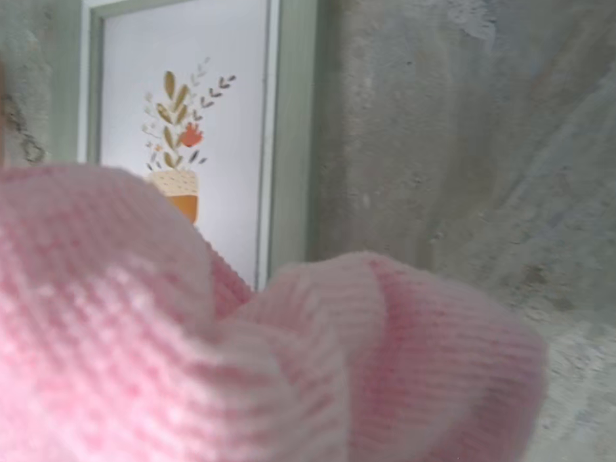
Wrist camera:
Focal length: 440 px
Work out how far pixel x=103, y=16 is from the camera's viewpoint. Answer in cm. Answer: About 22.5 centimetres.
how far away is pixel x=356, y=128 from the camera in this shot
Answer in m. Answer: About 0.206 metres.
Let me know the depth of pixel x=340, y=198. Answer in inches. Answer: About 8.1 inches.
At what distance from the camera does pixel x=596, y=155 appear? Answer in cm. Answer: About 19.4 centimetres.
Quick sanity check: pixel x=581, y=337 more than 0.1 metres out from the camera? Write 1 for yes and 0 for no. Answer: 1
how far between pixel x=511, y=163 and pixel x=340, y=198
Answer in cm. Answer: About 6.4 centimetres.
